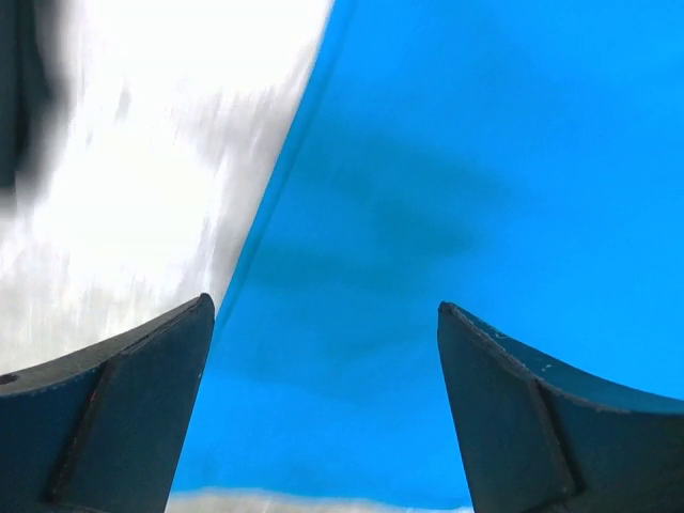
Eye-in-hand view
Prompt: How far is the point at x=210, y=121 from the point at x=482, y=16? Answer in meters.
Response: ~0.131 m

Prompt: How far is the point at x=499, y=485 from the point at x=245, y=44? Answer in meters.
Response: ~0.187 m

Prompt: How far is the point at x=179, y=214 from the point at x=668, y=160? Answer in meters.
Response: ~0.254 m

